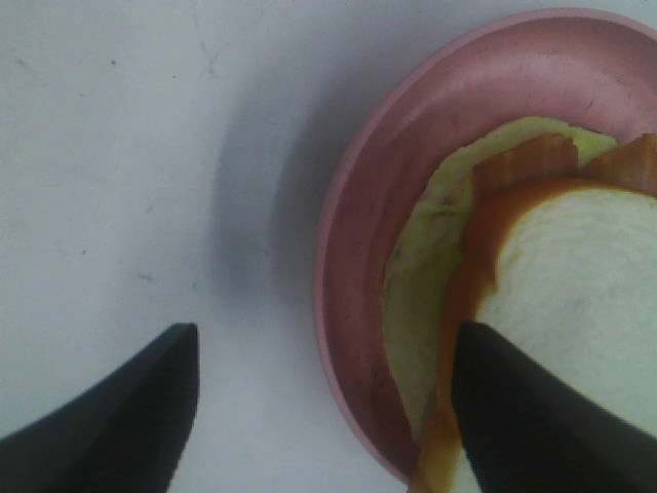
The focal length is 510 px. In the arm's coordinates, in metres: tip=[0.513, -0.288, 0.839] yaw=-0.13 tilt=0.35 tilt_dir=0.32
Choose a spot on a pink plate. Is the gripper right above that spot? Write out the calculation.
Pink plate: pixel (578, 66)
Spot straight below the gripper: (255, 261)
Offset right in the picture ≈ 0.134 m
Offset up in the picture ≈ 0.076 m
Picture right, in the arm's axes = (cos(yaw), sin(yaw)) = (cos(-0.13), sin(-0.13)) = (0.992, -0.130)
Picture up, in the arm's axes = (-sin(yaw), cos(yaw)) = (0.130, 0.992)
Move = offset right × picture right + offset up × picture up = 0.134 × (0.992, -0.130) + 0.076 × (0.130, 0.992) = (0.143, 0.058) m
Goal = tip + move = (0.513, -0.288) + (0.143, 0.058) = (0.656, -0.230) m
Distance to move = √(0.143² + 0.058²) = 0.154 m
Lined up (within 0.02 m)? 0.154 ≥ 0.02, so no
